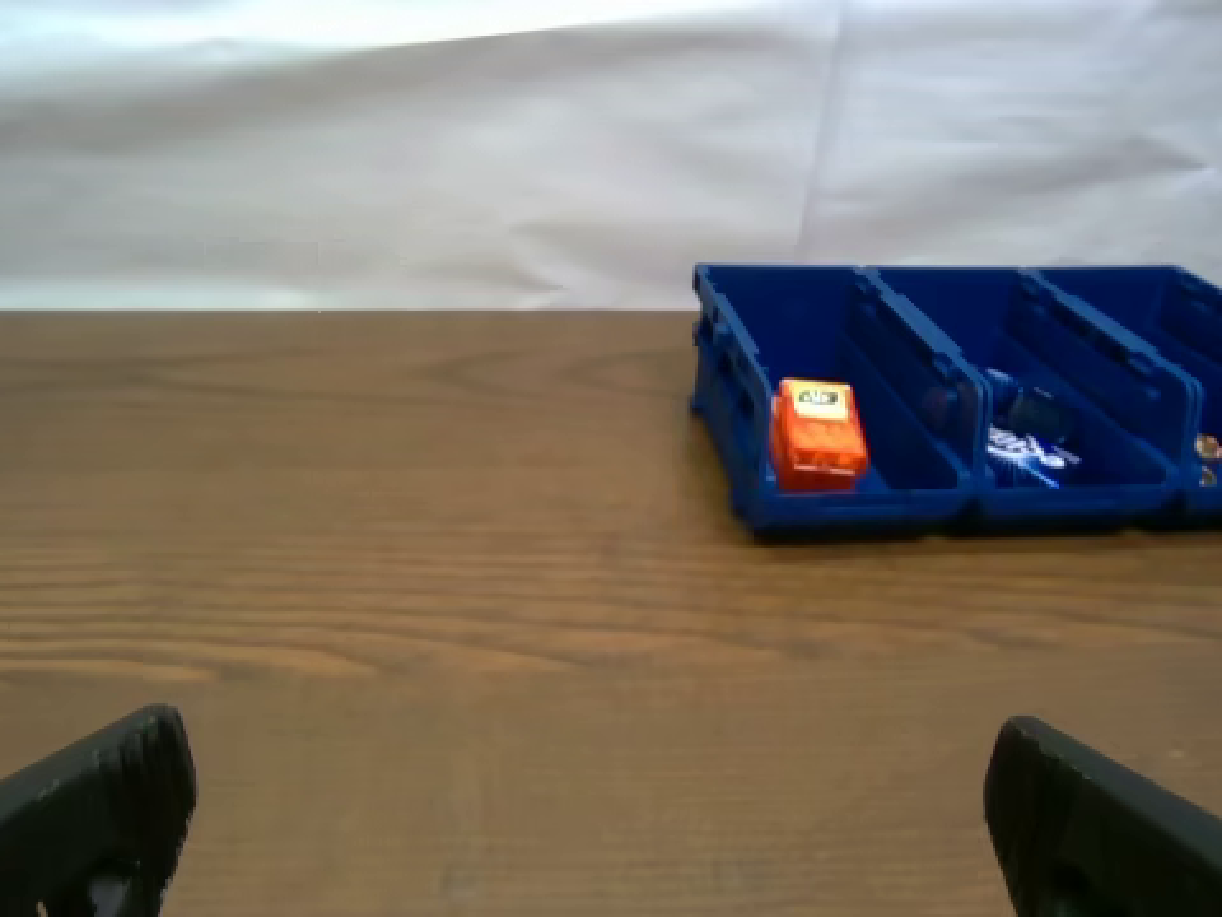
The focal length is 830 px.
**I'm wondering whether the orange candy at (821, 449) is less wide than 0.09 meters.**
yep

